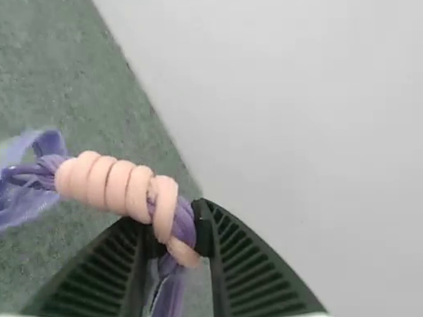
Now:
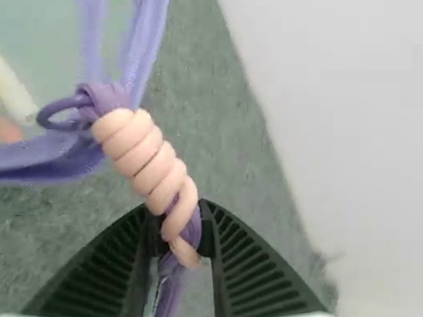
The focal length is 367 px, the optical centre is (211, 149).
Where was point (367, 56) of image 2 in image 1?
[333, 189]
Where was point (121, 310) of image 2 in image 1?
on the gripper
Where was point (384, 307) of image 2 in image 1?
out of view
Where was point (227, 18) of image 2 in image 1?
[180, 148]
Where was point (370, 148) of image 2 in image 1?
[358, 287]
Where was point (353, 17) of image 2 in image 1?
[309, 150]
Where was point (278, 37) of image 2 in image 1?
[235, 167]
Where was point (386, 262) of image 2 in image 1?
out of view
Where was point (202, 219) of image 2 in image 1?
on the gripper
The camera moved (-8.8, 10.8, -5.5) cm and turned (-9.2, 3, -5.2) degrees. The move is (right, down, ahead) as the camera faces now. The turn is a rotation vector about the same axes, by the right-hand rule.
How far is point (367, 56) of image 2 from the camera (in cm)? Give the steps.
In image 1: (333, 189)
Lens distortion: small
With the camera's turn undone = (333, 189) rotated by (9.2, -3, 5.2) degrees = (310, 140)
Parallax in y = 140 - 56 = 84 px
Pixels from centre = 140 - 149 = -9 px
Depth = (focal length * move down - pixels from centre * move ahead) / parallax = (367 * 10.8 - (-9) * (-5.5)) / 84 = (3963.6 - 49.5) / 84 = 3914.1 / 84 = 46.6 cm
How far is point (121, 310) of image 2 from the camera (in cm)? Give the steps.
In image 1: it moves with the camera, so can't triangulate
Estimated depth ≈ 7.9 cm
